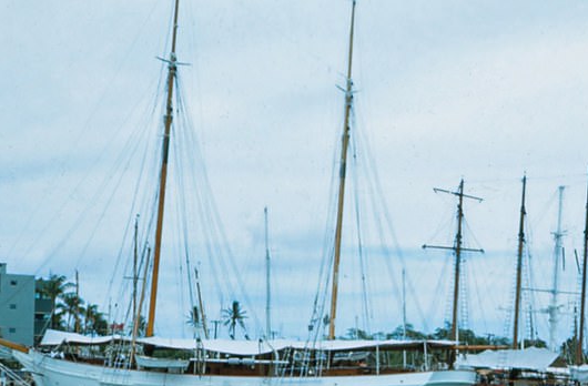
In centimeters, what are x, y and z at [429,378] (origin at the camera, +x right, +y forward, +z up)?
(739, 6222, -1014)

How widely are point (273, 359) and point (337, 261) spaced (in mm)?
7210

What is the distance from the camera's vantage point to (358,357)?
2624 inches

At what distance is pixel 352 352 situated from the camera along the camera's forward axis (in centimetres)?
6664

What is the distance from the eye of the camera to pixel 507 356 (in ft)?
227

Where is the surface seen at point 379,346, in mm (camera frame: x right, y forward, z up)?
(4752, 63553, -8524)

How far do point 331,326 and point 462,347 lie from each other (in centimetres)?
873

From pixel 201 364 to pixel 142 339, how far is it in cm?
392

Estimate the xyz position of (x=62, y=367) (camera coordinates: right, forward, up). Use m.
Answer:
(-13.95, 70.82, -10.61)

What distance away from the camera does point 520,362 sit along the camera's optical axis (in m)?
68.6

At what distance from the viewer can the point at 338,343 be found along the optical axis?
64.7 meters

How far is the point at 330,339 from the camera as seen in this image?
222 feet

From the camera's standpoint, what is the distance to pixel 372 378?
62.8 meters

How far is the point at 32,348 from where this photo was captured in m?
74.5

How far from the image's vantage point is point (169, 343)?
66718 millimetres

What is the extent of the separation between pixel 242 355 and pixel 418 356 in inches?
433
